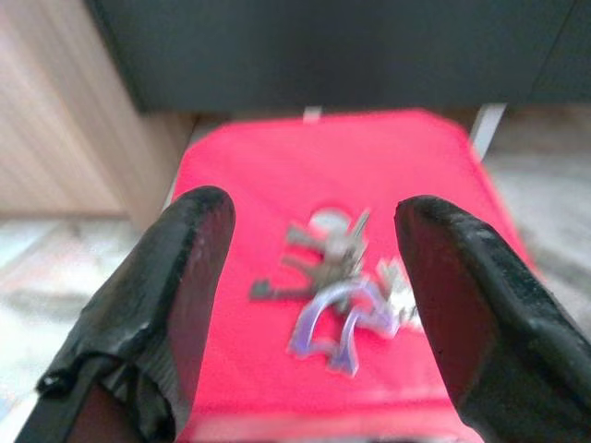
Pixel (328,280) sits 9.4 in from the camera.
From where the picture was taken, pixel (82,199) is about 27.8 in away.
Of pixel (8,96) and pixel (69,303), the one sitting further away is pixel (69,303).
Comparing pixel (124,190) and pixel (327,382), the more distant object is pixel (124,190).
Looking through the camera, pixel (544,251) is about 30.9 in away.
